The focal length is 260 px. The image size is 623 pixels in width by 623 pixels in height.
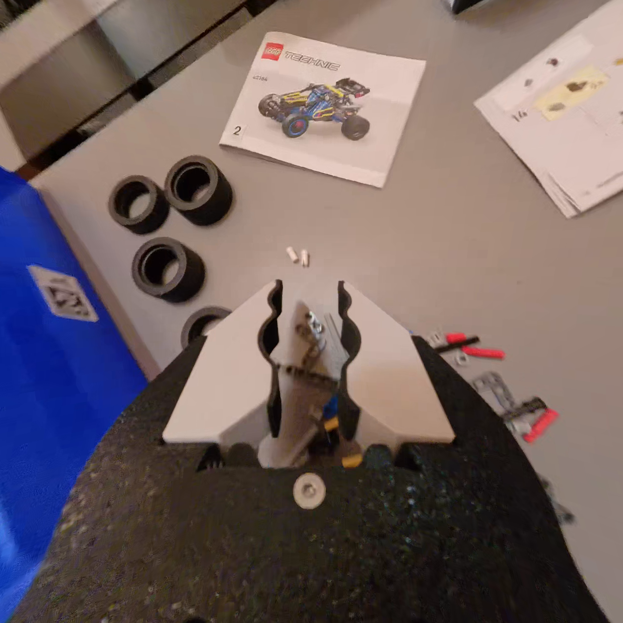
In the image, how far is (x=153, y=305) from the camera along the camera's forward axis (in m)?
0.20

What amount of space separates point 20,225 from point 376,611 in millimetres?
273

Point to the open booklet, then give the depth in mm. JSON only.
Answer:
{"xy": [556, 118], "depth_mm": 168}

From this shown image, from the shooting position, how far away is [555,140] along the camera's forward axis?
6.62 inches

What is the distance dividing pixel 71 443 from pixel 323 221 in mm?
184

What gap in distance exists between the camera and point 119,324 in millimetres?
200

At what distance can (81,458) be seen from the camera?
113mm

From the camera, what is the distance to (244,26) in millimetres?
224

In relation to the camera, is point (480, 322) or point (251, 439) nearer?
point (251, 439)

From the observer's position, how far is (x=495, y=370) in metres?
0.16

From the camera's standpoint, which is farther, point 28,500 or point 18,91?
point 18,91

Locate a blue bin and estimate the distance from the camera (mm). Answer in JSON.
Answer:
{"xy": [50, 337], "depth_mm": 142}

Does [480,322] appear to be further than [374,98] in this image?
No

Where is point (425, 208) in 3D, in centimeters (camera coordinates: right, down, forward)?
(7.9, -7.1, 18.1)

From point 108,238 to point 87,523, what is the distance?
0.23 m

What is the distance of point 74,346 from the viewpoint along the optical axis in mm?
153

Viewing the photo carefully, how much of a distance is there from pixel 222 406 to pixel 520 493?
7.0 cm

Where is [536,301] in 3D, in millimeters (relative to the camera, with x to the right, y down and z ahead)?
(140, -6, 163)

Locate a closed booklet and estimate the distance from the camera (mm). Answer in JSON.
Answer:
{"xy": [320, 107], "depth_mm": 200}

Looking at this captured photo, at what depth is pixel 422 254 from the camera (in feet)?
0.58
